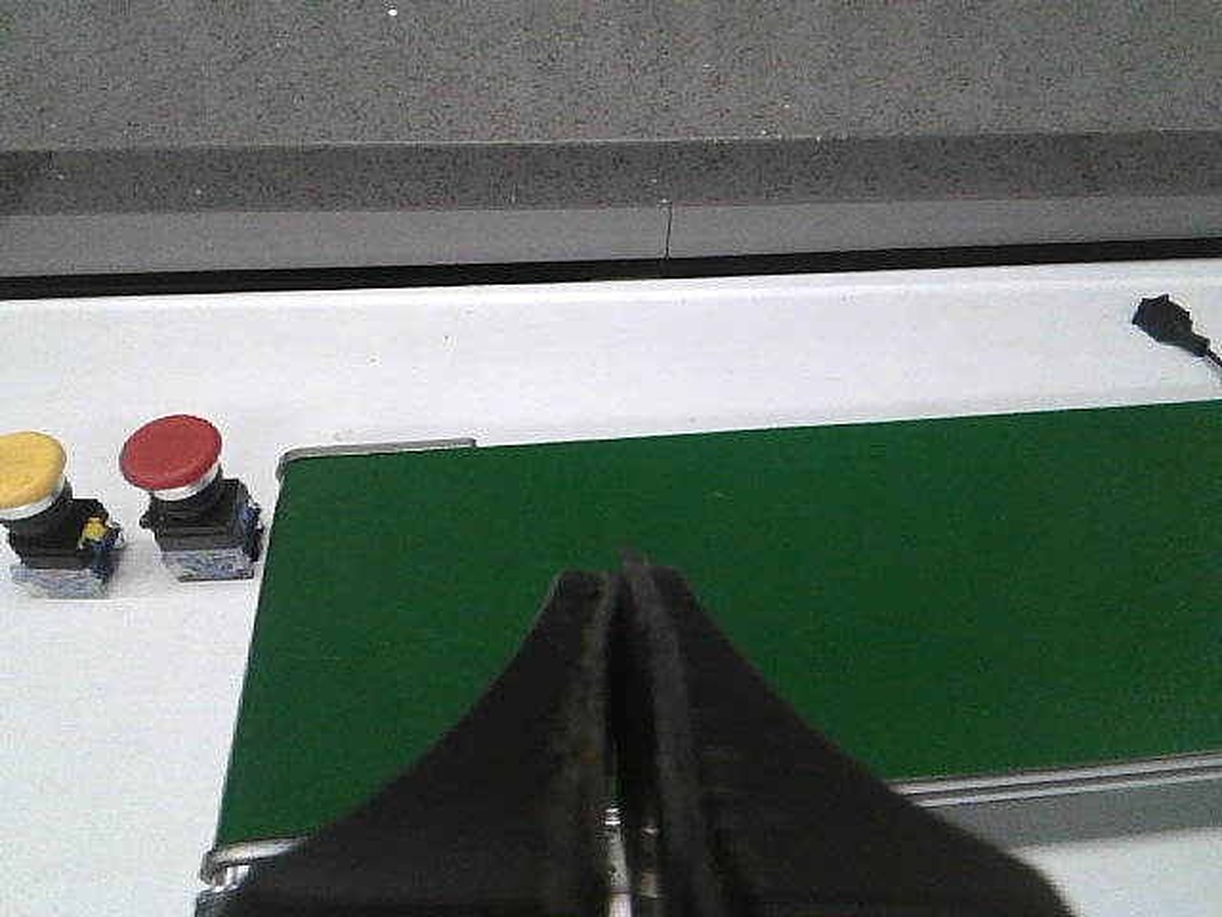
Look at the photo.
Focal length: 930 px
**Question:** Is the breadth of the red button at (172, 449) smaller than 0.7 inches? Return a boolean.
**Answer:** false

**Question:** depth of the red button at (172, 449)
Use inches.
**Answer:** Close to 14.7 inches.

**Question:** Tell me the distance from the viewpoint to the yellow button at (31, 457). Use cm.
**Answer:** It's 36.8 centimetres away.

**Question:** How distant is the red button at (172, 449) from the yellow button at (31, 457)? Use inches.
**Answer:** About 2.1 inches apart.

